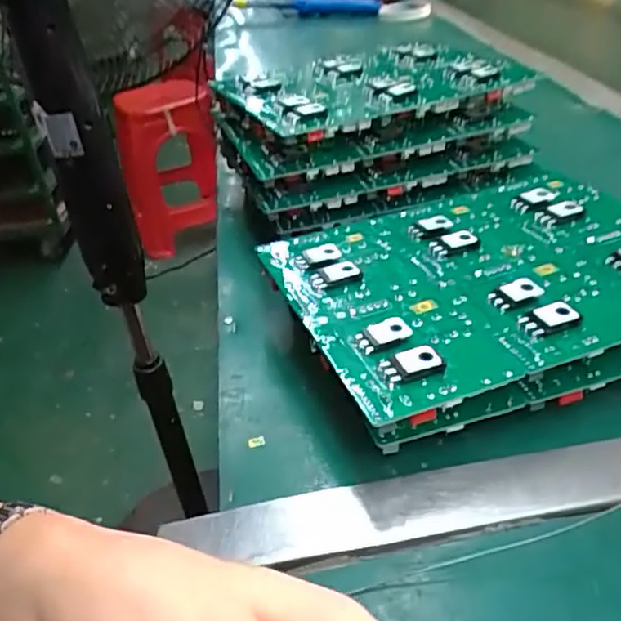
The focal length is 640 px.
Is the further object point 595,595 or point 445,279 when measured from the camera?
point 445,279

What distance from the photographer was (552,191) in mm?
410

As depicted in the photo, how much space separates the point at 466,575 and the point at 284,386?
0.477 ft

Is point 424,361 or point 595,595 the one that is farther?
point 424,361

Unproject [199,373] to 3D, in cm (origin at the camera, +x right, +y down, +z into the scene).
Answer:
(-30.4, 17.4, 177.1)

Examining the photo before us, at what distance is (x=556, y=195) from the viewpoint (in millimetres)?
407

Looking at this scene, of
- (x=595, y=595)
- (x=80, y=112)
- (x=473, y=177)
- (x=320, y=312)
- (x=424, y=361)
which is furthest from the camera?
(x=80, y=112)

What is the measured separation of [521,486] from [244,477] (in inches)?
4.86

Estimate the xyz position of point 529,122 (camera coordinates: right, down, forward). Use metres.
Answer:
(0.165, -0.143, 0.487)

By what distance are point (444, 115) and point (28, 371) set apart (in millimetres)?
1626

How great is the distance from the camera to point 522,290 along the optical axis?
319 mm

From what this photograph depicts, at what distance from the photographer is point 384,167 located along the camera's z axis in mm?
469

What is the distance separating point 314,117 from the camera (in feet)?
1.438

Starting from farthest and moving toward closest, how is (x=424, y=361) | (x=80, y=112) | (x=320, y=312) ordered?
(x=80, y=112) → (x=320, y=312) → (x=424, y=361)

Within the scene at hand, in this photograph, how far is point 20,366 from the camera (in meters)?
1.824

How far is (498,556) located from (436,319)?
0.111 meters

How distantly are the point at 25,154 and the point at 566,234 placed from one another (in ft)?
6.999

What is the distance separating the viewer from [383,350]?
29.2cm

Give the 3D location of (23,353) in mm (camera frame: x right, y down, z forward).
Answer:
(-829, 124, 1858)

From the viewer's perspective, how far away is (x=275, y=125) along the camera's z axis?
0.446 m

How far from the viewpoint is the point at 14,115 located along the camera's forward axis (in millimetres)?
2071

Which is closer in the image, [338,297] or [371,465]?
[371,465]

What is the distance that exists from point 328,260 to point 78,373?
1.501 meters
